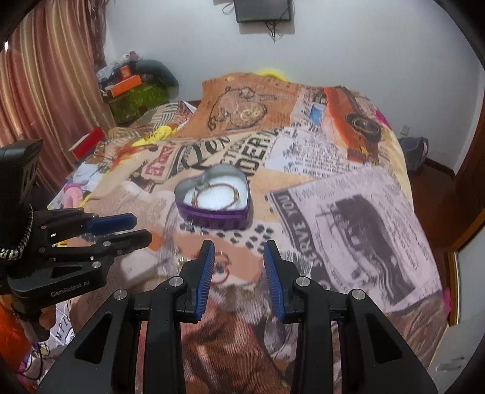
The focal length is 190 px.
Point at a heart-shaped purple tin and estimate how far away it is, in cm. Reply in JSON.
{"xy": [228, 219], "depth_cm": 21.9}
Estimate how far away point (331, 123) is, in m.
0.537
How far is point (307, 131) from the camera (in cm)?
44.5
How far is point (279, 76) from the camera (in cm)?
120.3
